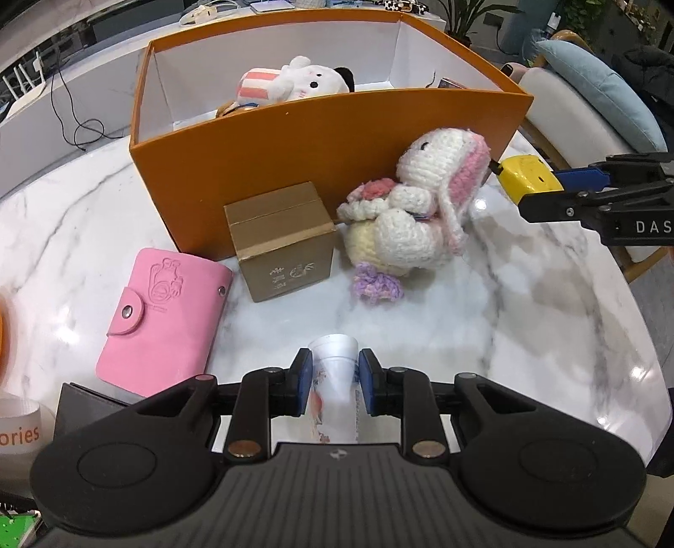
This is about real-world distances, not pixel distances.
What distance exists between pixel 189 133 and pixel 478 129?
0.665 ft

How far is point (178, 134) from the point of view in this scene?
124 millimetres

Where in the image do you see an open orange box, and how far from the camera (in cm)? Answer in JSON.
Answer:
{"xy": [337, 138], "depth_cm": 16.9}

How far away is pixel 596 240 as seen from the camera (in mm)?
284

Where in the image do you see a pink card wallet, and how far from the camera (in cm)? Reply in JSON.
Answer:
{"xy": [164, 311], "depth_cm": 18.2}

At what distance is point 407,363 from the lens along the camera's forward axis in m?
0.203

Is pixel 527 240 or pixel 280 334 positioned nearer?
pixel 280 334

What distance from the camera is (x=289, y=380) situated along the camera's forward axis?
4.17 inches

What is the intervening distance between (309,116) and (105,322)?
0.207m

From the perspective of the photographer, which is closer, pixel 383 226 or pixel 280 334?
pixel 383 226

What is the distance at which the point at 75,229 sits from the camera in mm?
229

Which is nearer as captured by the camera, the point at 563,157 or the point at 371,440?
the point at 371,440

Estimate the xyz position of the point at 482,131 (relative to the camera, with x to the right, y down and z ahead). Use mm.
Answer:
(116, -120, 211)

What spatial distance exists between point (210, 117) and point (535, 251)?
375 millimetres

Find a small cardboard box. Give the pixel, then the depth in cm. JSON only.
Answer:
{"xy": [282, 240], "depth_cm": 17.1}

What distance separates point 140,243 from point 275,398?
0.209 meters

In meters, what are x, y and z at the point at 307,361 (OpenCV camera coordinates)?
(-0.012, 0.032, 0.124)

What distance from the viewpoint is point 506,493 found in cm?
4.2

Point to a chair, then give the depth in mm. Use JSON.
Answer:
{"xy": [563, 100], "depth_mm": 545}

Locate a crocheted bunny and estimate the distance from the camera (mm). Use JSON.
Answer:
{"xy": [414, 216], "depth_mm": 171}

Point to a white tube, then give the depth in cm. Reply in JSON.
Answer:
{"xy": [335, 379], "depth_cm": 12.9}

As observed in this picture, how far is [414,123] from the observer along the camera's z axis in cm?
18.0

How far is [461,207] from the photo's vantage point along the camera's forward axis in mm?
167
